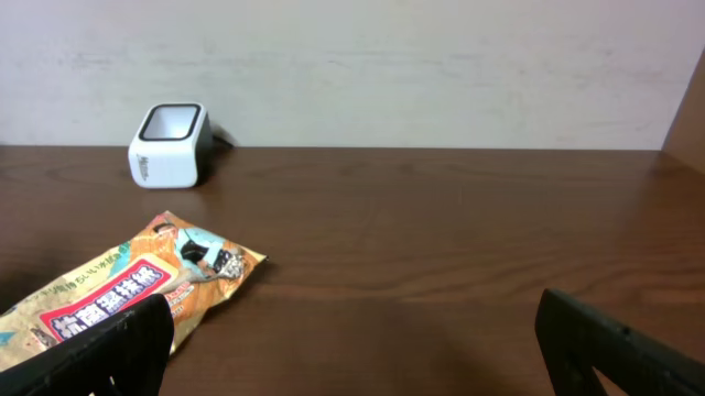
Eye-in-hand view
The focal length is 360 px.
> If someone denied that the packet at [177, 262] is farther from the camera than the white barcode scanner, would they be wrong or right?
Right.
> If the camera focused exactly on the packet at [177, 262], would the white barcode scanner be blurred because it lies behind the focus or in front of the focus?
Behind the focus.
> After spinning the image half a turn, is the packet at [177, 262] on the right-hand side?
Yes.
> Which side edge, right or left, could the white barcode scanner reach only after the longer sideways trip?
Right.
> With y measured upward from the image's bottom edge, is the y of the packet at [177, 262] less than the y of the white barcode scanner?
Yes.
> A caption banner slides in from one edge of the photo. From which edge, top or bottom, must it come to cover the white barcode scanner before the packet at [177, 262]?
Top.
